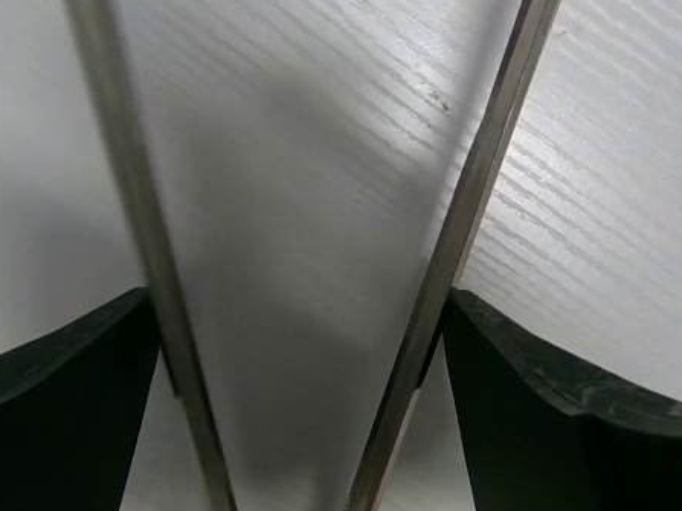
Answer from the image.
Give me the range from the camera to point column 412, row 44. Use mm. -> Its depth is about 140 mm.
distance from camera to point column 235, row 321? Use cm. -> Close to 15.2 cm.
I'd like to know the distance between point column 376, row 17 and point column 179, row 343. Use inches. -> roughly 3.7 in
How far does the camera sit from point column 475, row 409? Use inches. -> It's about 4.8 in away.
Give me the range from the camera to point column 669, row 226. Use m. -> Depth: 0.153 m.
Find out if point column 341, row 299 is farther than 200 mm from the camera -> No.
